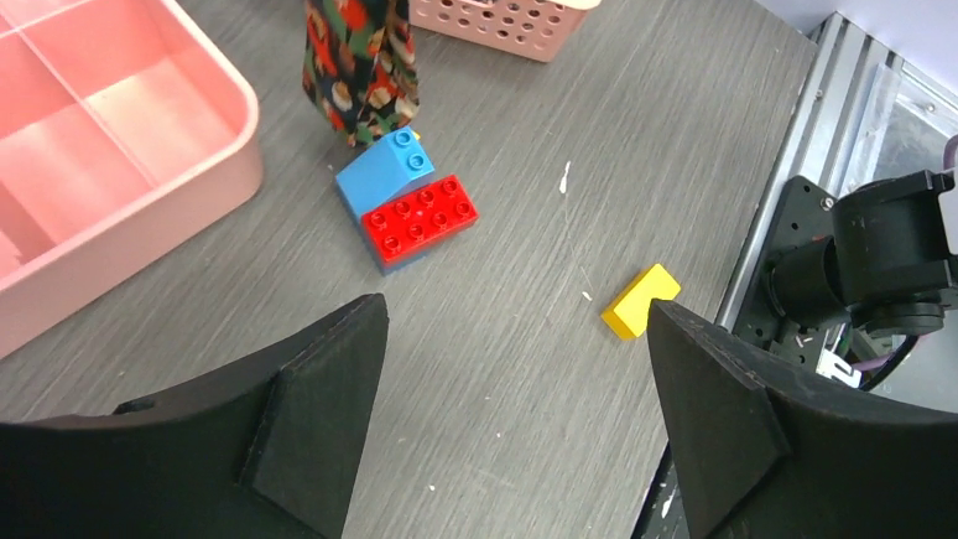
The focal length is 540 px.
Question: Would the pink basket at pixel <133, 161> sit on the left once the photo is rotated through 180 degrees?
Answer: no

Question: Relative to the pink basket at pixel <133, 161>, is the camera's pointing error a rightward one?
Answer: yes

